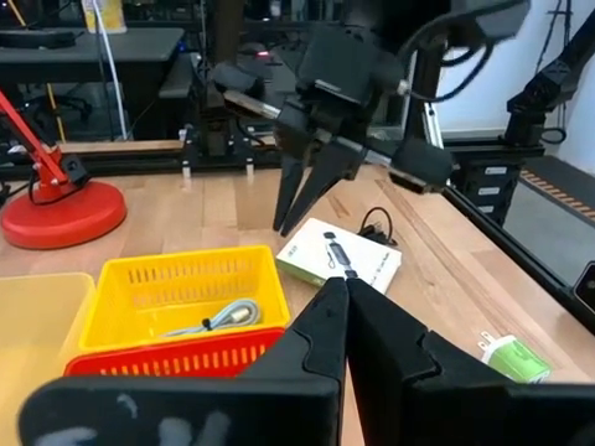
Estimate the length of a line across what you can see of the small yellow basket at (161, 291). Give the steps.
Real size ~ 15.3 cm
Opposite edges: (89, 308), (278, 282)
Size in pixels = sqrt((278 - 89)**2 + (308 - 282)**2) = 191 px
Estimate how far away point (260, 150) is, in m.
0.73
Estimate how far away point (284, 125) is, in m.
0.29
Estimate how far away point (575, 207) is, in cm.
243.0
